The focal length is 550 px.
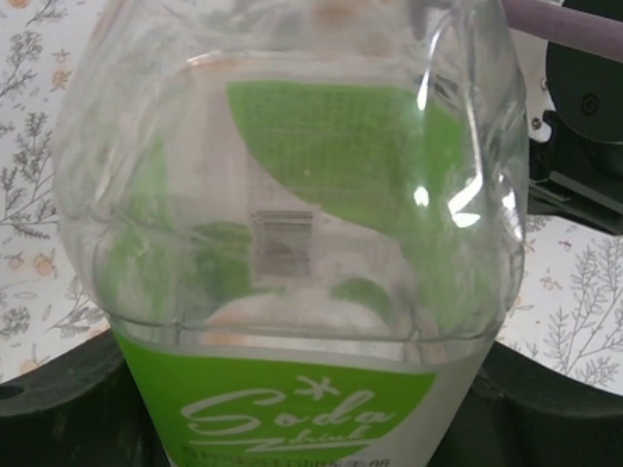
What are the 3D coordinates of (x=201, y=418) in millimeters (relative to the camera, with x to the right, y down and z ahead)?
(-16, 27, 80)

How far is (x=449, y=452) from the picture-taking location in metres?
0.09

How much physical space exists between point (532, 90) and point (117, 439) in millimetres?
253

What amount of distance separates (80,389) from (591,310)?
37.5 cm

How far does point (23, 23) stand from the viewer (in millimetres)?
379

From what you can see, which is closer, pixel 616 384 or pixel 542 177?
pixel 542 177

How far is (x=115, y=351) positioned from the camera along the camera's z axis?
9.4 centimetres

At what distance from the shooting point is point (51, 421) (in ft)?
0.20

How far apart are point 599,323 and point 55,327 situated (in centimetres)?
36.3

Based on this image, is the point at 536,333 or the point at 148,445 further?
the point at 536,333

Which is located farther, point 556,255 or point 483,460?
point 556,255

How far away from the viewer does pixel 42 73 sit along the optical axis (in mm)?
376

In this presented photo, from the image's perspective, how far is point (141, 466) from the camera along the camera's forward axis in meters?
0.10

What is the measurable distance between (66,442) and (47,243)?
0.33 meters

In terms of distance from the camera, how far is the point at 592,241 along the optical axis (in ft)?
1.25

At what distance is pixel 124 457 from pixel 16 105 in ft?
1.17

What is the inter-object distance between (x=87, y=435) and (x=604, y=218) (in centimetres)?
29.0

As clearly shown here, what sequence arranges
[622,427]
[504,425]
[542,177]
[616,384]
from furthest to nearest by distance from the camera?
[616,384]
[542,177]
[504,425]
[622,427]

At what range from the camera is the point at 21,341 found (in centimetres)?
35.4

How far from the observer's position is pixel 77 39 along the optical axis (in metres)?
0.38

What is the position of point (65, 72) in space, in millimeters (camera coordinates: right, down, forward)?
(-173, -113, 377)

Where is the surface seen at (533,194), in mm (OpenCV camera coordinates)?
(116, -21, 289)

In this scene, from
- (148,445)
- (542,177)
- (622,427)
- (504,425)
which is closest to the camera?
(622,427)
